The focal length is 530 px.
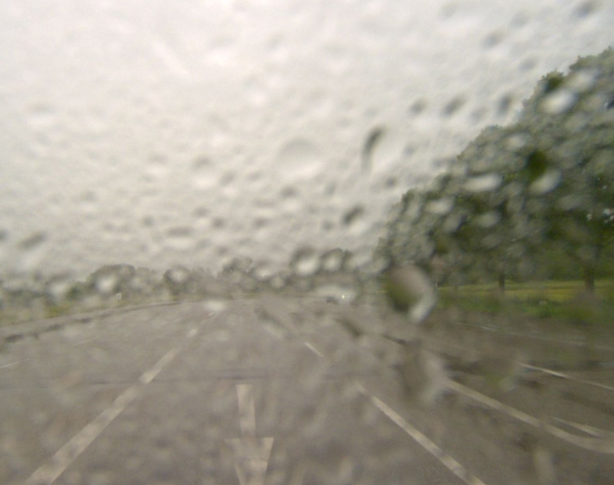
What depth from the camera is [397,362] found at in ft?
36.3

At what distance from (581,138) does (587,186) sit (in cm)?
224

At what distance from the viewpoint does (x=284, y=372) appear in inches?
395

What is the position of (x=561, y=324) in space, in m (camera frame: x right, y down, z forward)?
(8.83, 3.06, 20.56)

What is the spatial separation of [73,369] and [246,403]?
545 cm

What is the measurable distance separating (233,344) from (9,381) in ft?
21.4

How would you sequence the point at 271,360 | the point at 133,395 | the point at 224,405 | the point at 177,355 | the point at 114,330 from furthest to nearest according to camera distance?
the point at 114,330 > the point at 177,355 > the point at 271,360 > the point at 133,395 > the point at 224,405

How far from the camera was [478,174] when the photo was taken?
37.1 metres

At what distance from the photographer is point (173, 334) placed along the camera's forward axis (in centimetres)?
1829

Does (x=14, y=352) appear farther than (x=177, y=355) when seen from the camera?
Yes

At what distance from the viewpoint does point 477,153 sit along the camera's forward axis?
38.7 m

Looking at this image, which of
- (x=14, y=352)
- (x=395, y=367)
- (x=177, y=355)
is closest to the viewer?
(x=395, y=367)

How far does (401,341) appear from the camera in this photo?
1476cm

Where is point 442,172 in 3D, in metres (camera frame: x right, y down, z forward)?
(9.01, -4.70, 40.16)

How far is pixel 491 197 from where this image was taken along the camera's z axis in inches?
1164

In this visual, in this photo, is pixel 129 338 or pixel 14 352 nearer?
pixel 14 352

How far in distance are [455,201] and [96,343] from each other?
1060 inches

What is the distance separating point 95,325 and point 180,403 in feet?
60.9

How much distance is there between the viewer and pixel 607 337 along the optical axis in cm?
1874

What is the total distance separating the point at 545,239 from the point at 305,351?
26.3 meters

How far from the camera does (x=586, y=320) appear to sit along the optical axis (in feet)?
64.2

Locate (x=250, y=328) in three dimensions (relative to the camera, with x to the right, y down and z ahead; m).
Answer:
(-2.35, 3.34, 20.04)

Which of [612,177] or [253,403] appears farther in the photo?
[612,177]
